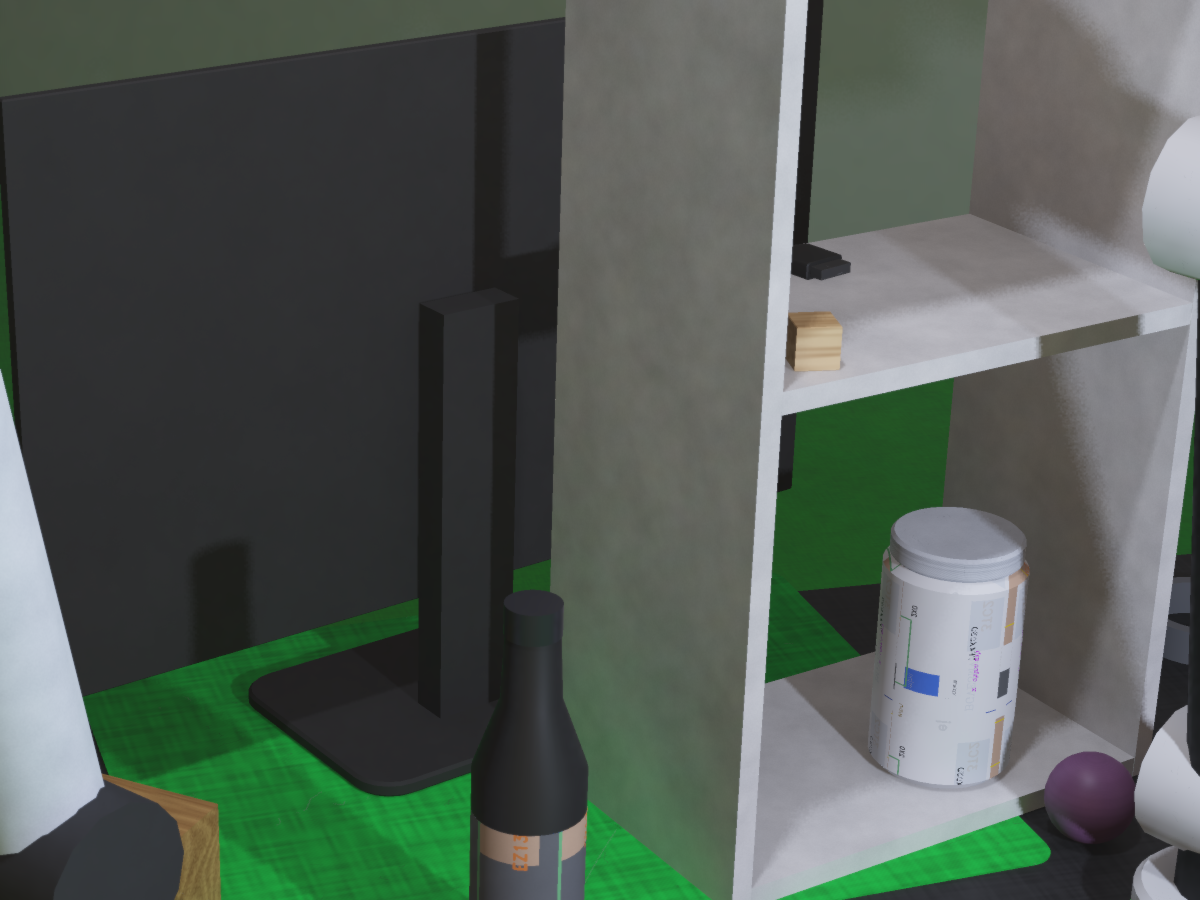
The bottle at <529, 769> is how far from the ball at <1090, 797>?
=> ~0.39 metres
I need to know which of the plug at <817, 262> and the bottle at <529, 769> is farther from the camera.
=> Probably the plug.
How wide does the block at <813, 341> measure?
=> I'd put it at 0.03 metres.
